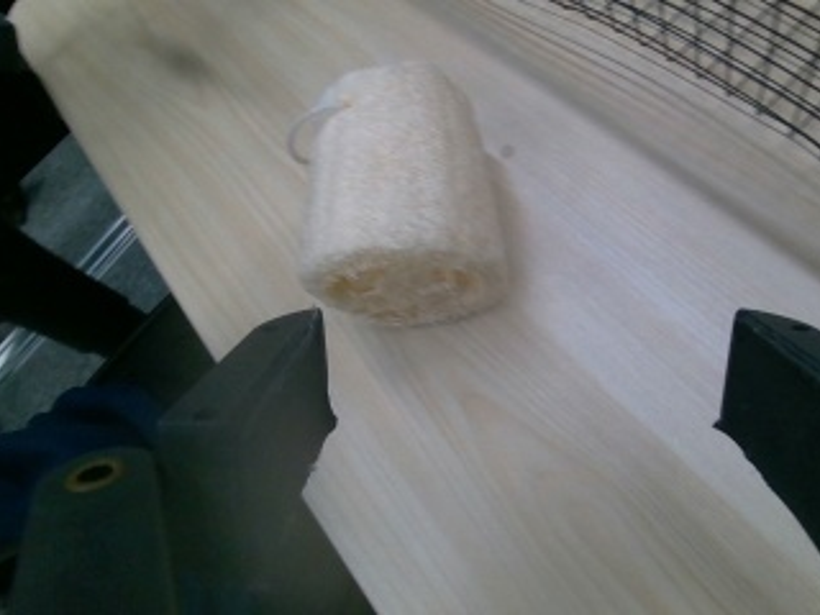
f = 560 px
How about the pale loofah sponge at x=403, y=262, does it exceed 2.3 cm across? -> Yes
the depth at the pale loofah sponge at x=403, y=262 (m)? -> 0.159 m from the camera.
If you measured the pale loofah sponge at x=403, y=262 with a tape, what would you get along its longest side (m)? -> 0.088 m, roughly.
